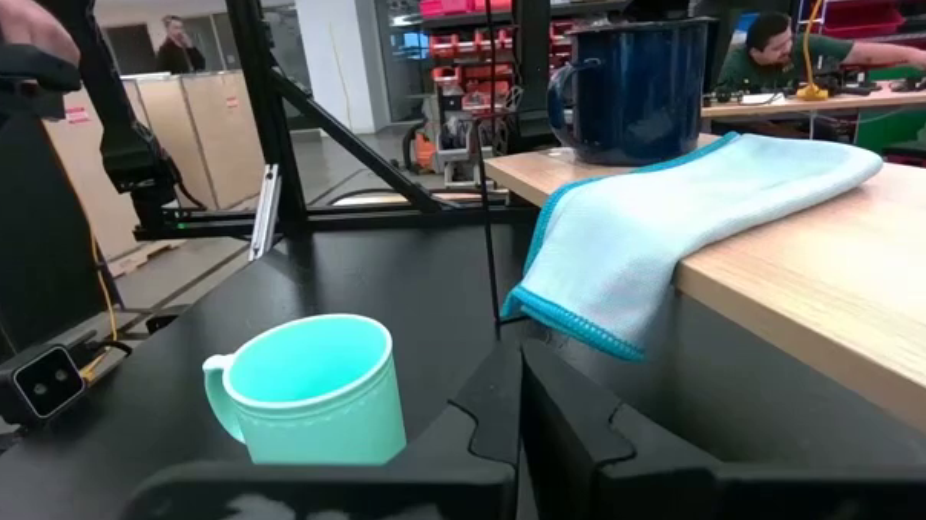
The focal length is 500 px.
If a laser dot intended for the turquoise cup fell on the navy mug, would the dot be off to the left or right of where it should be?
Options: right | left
right
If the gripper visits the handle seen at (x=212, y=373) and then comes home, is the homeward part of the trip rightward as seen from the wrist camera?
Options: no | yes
yes
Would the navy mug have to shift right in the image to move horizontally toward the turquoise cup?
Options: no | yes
no
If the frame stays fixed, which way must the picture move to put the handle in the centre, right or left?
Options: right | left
right
